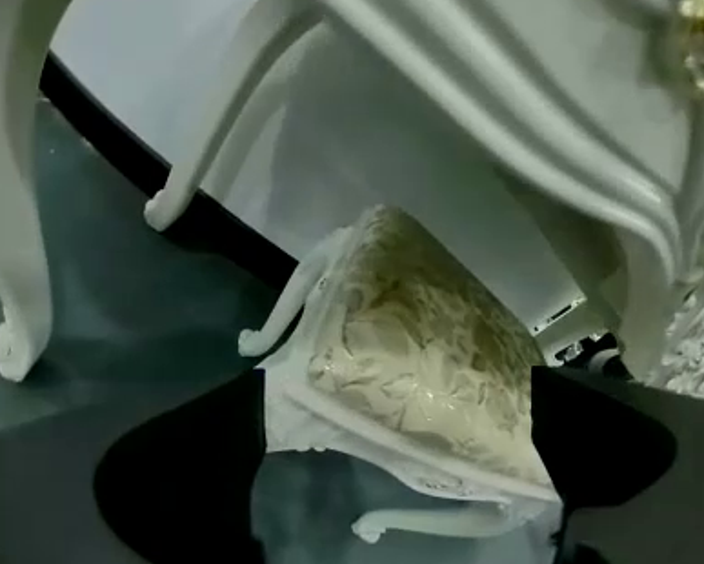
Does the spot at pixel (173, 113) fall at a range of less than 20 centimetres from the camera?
No.

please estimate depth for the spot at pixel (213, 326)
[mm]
518

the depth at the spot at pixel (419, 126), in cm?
40.3

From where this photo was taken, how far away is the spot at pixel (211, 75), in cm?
34.9

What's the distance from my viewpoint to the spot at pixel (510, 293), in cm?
62.5

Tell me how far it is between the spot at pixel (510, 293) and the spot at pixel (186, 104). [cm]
80.3

